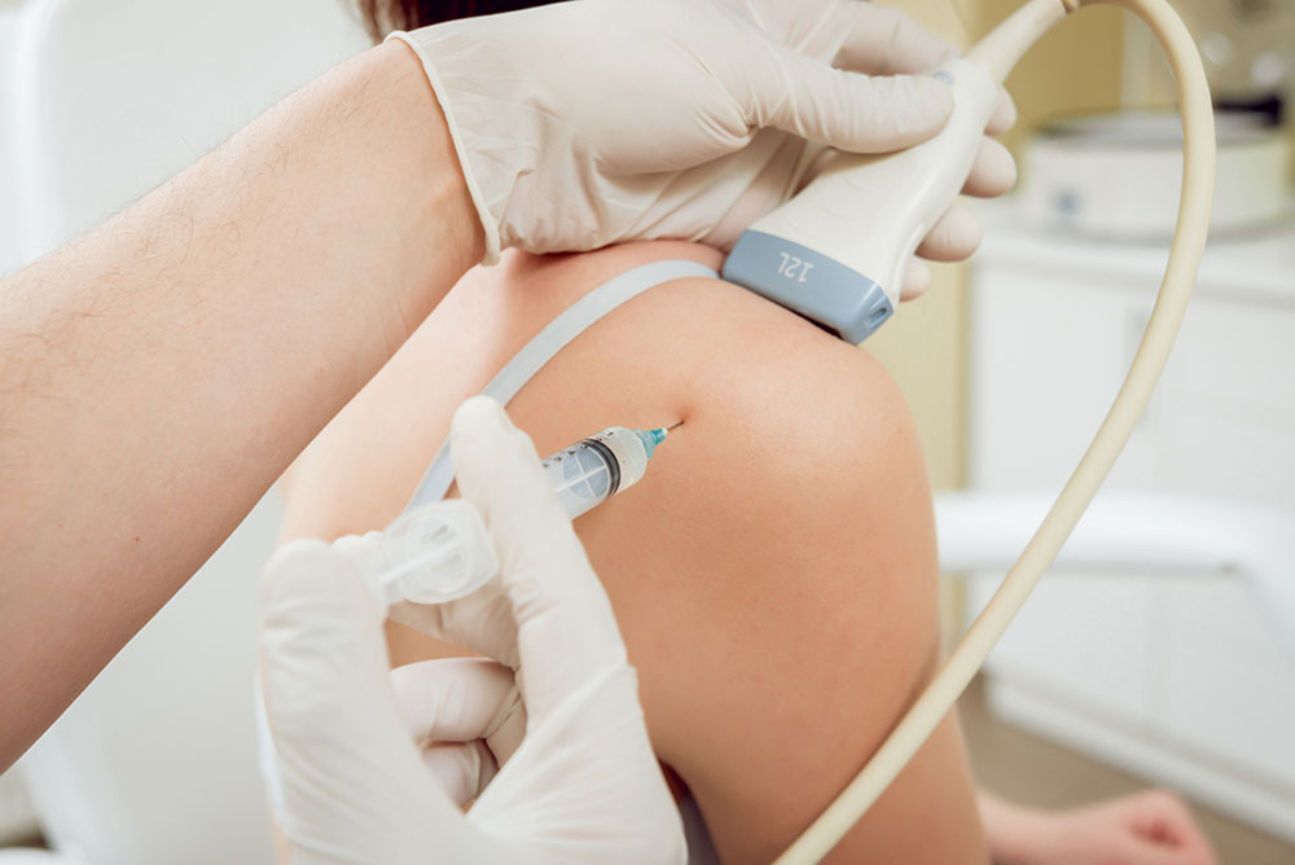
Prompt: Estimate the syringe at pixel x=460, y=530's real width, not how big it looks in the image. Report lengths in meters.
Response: 0.018 metres

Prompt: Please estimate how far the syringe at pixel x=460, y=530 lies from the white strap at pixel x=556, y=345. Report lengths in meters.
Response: 0.135 metres

